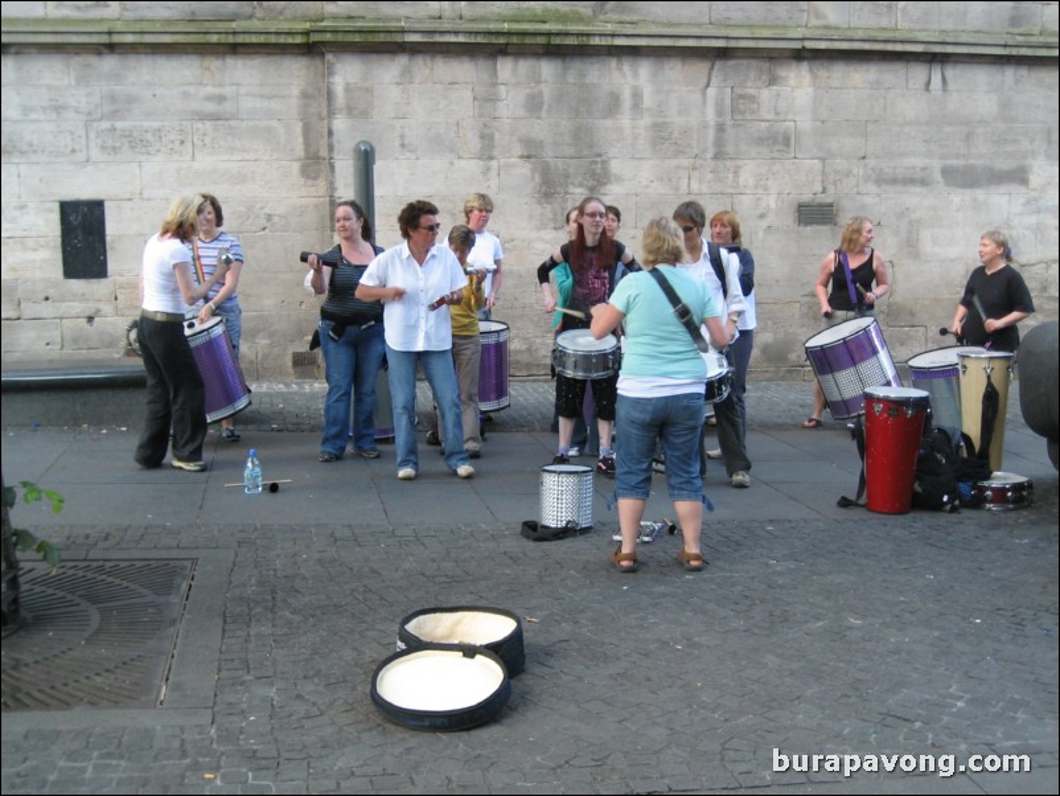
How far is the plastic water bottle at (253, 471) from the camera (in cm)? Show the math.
Endpoints: (253, 448), (253, 494)
Actual size ≈ 29.3 cm
Apparent size = 494 - 448 = 46 px
Focal length ≈ 1270 px
Depth = focal length × actual size / apparent size = 1270 × 29.3 / 46 = 808.9 cm
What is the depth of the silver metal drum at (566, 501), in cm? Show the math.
Endpoints: (566, 463), (566, 528)
Actual size ≈ 36.2 cm
Apparent size = 528 - 463 = 65 px
Depth = focal length × actual size / apparent size = 1270 × 36.2 / 65 = 707.3 cm
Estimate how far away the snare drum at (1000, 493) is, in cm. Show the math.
Endpoints: (974, 492), (1033, 492)
Actual size ≈ 37.2 cm
Apparent size = 1033 - 974 = 59 px
Depth = focal length × actual size / apparent size = 1270 × 37.2 / 59 = 800.7 cm
